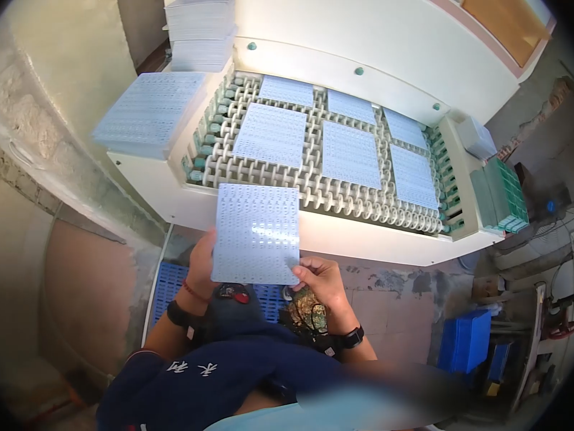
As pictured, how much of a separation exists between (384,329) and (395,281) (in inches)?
13.76

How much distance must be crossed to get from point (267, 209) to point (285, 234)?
54 millimetres

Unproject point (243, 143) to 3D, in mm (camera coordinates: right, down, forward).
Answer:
(-94, -157, 458)

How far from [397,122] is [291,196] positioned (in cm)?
47.3

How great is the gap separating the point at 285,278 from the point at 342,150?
1.056 feet

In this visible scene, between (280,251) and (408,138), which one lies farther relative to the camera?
(408,138)

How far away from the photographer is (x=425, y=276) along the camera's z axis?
1.441 meters

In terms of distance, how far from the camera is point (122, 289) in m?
1.019

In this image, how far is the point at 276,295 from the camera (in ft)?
4.028

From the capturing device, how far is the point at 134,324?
1018 mm

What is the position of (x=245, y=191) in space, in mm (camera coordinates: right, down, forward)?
(-75, -43, 396)

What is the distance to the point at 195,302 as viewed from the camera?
34.5 cm

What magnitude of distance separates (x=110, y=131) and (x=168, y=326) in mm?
347

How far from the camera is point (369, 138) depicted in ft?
1.770

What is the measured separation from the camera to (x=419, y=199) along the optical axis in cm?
49.8

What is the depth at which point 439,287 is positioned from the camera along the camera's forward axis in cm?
145.0

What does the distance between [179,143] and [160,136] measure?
8.9cm

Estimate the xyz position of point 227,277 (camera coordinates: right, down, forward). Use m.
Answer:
(-0.098, 0.104, 0.350)

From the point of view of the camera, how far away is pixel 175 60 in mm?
372
